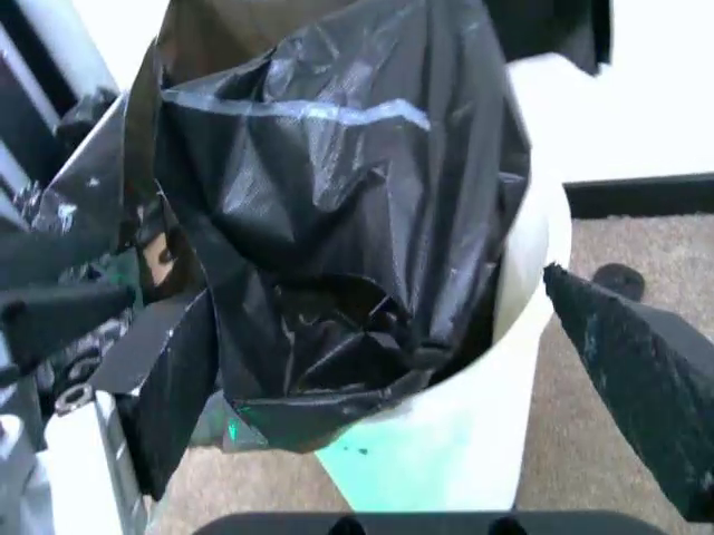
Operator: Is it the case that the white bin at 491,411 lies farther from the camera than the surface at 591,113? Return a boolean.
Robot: false
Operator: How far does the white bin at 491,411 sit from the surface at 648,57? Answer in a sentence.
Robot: The distance of the surface at 648,57 from the white bin at 491,411 is about 46.4 cm.
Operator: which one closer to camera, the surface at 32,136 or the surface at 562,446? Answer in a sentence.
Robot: Looking at the surface at 32,136 and the surface at 562,446, what sits nearer the lens is the surface at 562,446.
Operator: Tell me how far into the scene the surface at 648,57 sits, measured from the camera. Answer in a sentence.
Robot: Relative to the camera, the surface at 648,57 sits at a depth of 45.9 cm.
